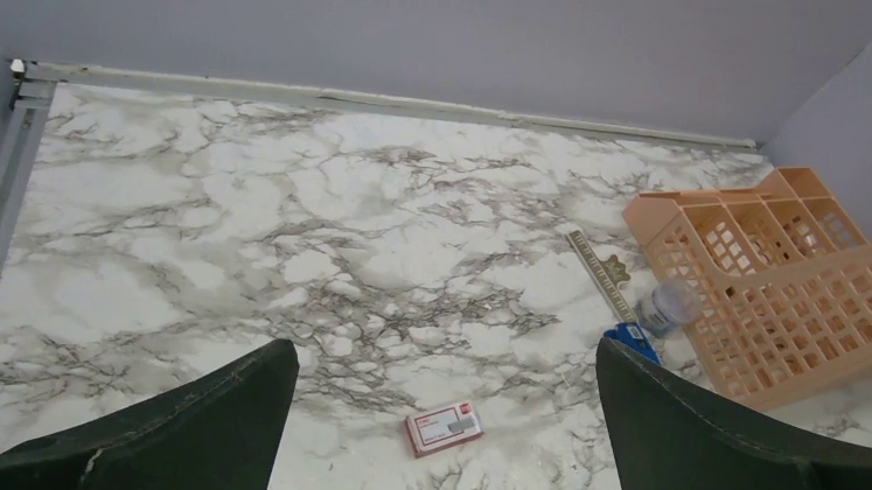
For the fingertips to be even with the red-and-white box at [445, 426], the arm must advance 13 cm.
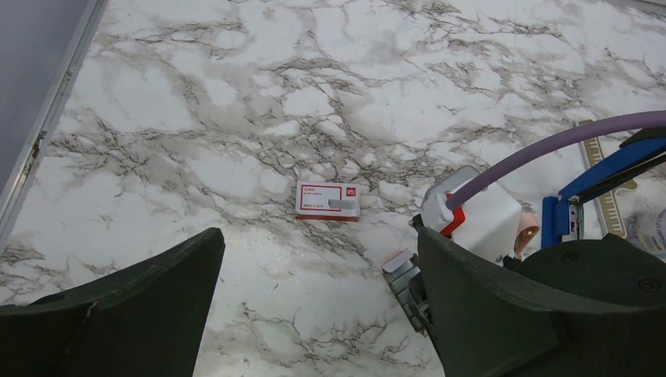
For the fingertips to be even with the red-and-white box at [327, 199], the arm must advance 14 cm.
